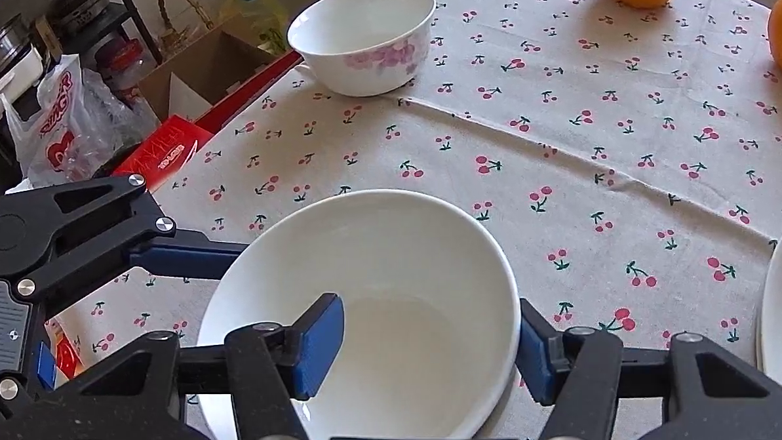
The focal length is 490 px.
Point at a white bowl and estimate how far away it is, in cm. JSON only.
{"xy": [347, 59], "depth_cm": 30.8}
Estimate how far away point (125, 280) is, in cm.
28.9
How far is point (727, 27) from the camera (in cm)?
35.3
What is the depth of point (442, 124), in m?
0.329
